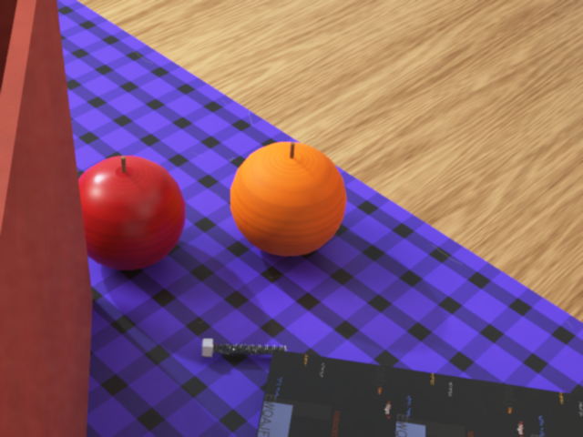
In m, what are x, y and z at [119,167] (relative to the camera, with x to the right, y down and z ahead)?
(-0.094, -0.028, 0.510)

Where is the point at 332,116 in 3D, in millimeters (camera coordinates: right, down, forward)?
(88, -215, 1965)

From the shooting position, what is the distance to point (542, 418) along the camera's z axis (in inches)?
18.12

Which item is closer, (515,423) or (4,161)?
(4,161)

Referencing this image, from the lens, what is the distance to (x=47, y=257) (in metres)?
0.33

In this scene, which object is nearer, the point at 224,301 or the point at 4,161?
the point at 4,161

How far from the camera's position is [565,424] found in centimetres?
45.8

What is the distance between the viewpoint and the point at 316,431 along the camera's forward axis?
0.45 metres

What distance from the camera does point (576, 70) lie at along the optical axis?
7.086 ft

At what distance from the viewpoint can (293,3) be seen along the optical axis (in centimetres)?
230.5

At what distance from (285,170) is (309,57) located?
164.9 cm

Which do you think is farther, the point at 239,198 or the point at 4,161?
the point at 239,198

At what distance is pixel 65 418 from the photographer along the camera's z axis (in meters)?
0.37

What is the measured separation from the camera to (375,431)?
0.45 meters

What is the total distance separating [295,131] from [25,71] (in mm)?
1632

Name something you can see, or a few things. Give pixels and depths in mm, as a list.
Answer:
- bolt (235,349): 491 mm

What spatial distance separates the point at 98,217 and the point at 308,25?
180.4 centimetres

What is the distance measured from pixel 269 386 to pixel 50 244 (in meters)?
0.16
